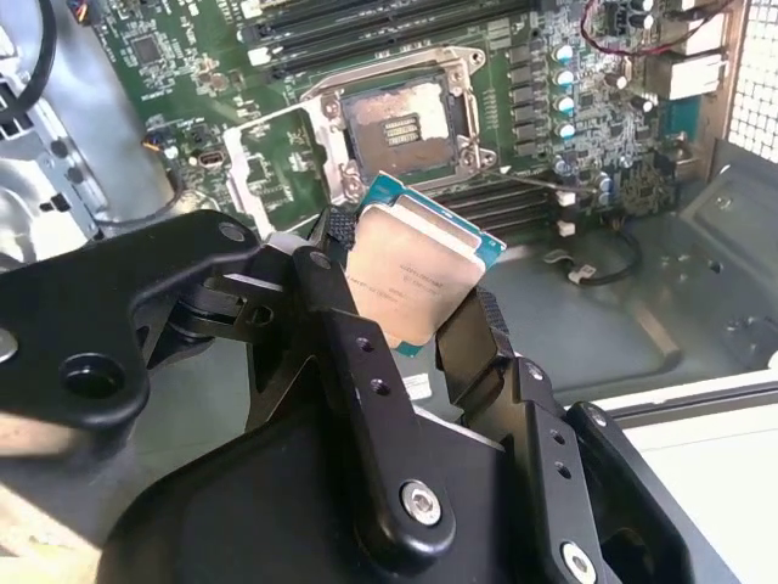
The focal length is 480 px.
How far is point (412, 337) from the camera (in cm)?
15.3
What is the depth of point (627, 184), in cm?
29.8
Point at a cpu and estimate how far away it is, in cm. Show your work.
Location: (412, 273)
Edge pixels: (354, 238), (459, 302)
Size in the image = sqrt((459 - 354)^2 + (302 - 238)^2) = 123 px
Physical size ≈ 3.8 cm
Depth = focal length * physical size / size in the image = 480 * 3.8 / 123 = 14.8 cm
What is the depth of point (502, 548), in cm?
7.2
